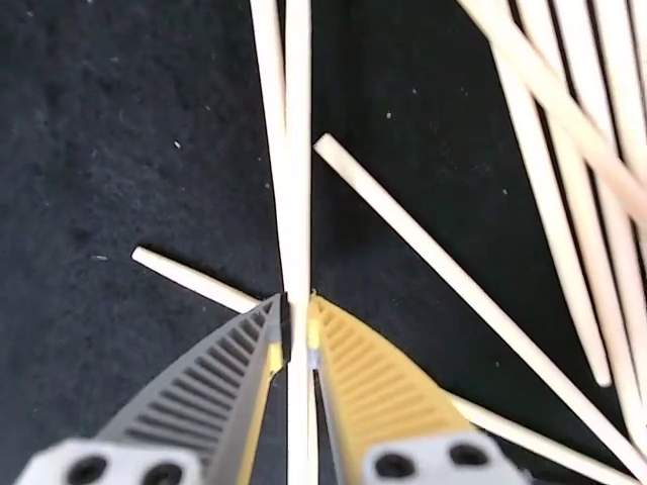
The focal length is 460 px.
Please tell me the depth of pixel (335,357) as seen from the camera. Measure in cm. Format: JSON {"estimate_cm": 10.4}
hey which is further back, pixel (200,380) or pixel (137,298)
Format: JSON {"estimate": "pixel (137,298)"}
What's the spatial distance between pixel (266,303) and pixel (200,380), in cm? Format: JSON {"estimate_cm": 2.9}
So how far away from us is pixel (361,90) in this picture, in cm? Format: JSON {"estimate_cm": 12.0}
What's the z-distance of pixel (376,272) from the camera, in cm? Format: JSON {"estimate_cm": 13.8}
